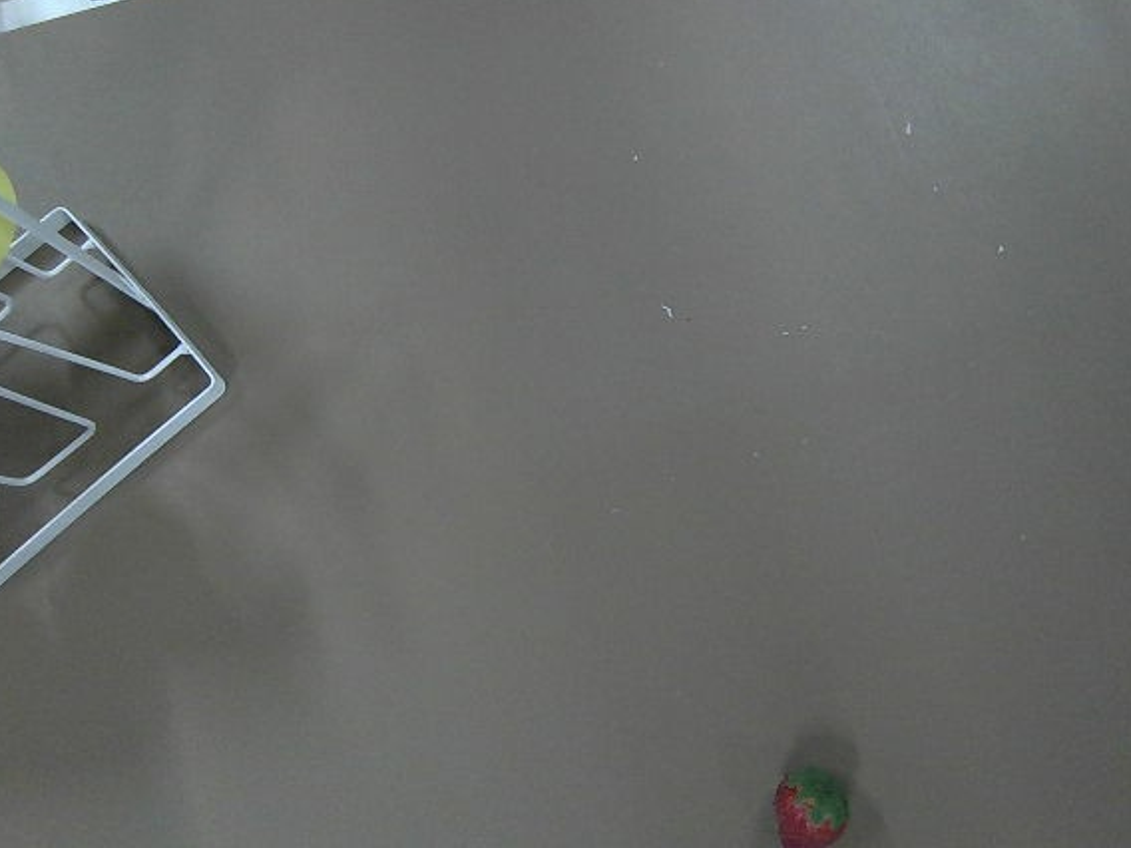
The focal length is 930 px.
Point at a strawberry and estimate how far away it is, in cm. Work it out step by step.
Position in the image: (811, 809)
Edge pixels: (773, 801), (851, 801)
Span in pixels = 851 - 773 = 78 px
Physical span: about 3.3 cm
Distance = focal length * physical span / span in pixels = 930 * 3.3 / 78 = 39.3 cm
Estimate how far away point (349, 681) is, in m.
0.429
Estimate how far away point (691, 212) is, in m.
0.484
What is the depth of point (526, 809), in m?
0.415
